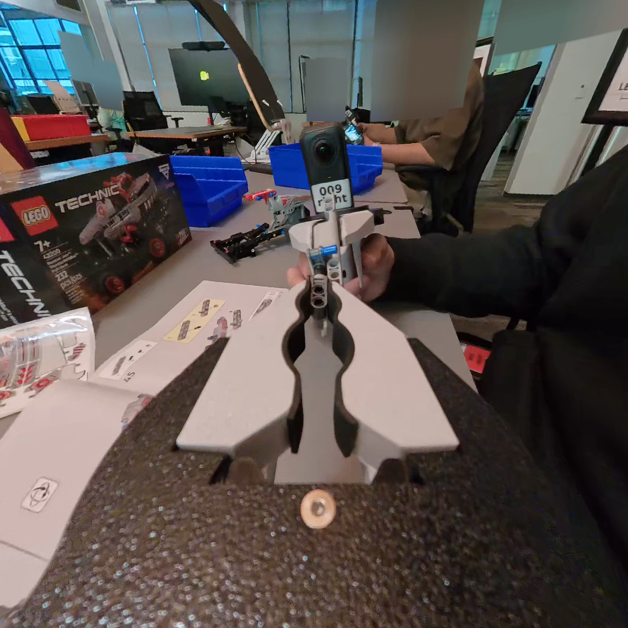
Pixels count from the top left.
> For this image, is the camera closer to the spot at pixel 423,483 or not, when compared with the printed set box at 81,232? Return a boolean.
true
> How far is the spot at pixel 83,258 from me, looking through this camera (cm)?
roughly 32.6 cm
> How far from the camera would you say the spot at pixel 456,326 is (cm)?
roughly 137.3 cm
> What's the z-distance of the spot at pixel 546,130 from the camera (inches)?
roughly 118.8 in
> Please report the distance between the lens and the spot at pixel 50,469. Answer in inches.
roughly 7.3 in
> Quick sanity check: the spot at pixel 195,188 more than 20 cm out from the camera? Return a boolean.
true
